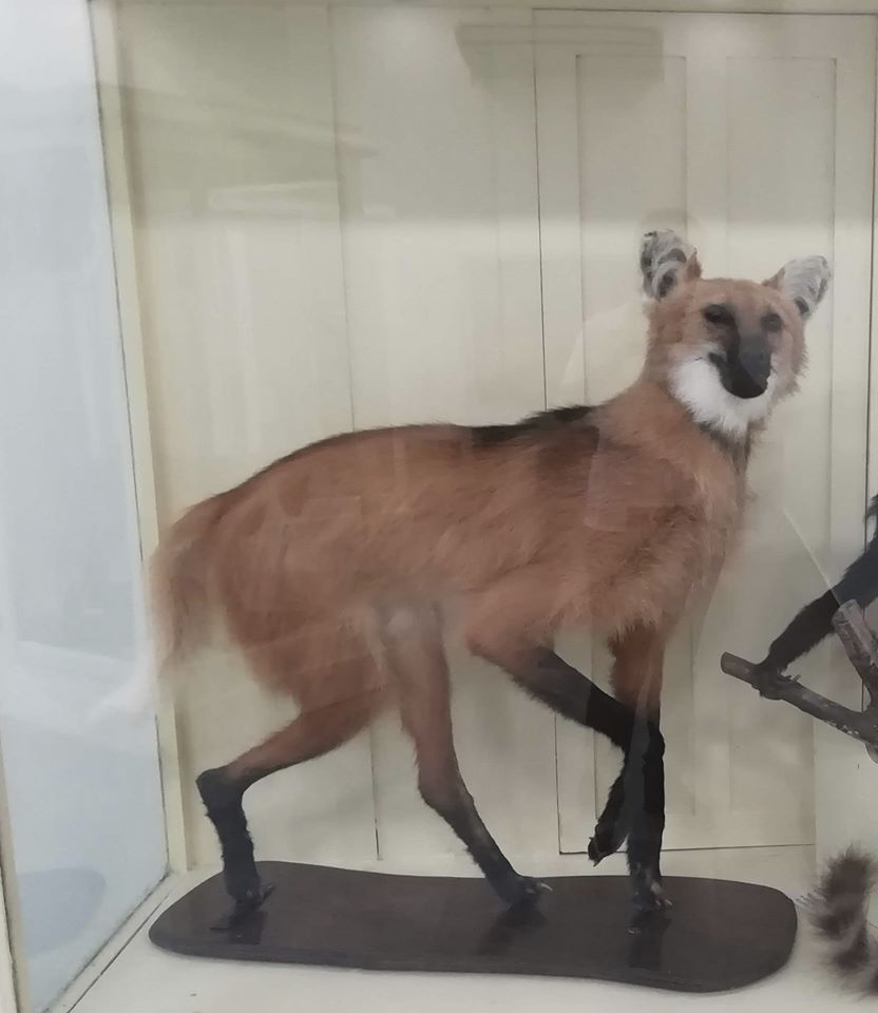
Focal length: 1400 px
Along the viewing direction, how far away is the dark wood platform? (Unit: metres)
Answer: The dark wood platform appears at a camera distance of 2.25 metres.
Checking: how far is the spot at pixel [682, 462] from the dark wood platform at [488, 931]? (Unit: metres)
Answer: Taking depth into account, the spot at pixel [682, 462] and the dark wood platform at [488, 931] are 0.81 metres apart.
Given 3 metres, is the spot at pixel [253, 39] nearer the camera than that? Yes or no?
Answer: Yes
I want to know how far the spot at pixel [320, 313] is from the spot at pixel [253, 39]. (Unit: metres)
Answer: Straight-line distance, the spot at pixel [320, 313] to the spot at pixel [253, 39]: 0.44 metres.
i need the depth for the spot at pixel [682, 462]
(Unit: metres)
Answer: The range from the camera to the spot at pixel [682, 462] is 2.19 metres.
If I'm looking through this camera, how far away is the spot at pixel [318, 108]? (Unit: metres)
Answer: By my estimate, the spot at pixel [318, 108] is 2.23 metres from the camera.
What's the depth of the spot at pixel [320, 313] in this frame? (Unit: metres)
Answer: The range from the camera to the spot at pixel [320, 313] is 2.26 metres.
